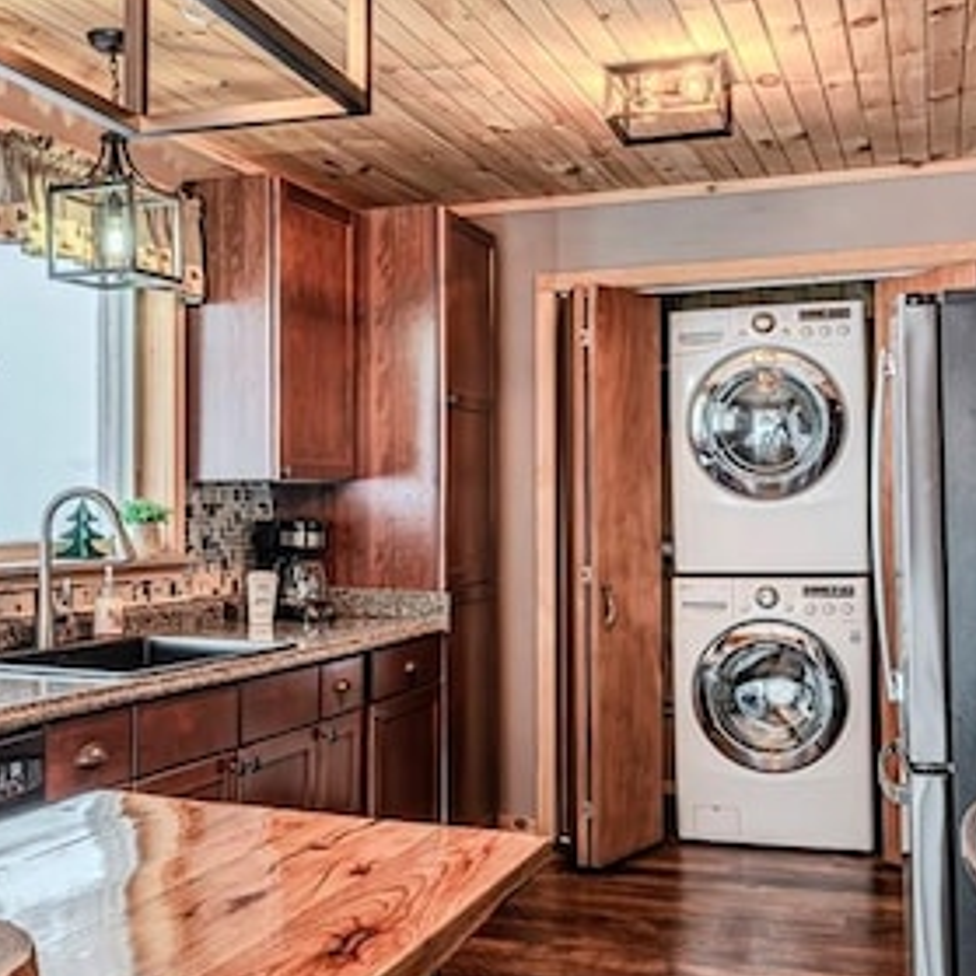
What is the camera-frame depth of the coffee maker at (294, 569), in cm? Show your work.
Edge pixels: (289, 517), (289, 619)
Real size parallel to the image plane: about 34.3 cm
Size in the image = 619 - 517 = 102 px
Focal length: about 1350 px
Distance = focal length * real size / size in the image = 1350 * 34.3 / 102 = 454.0 cm
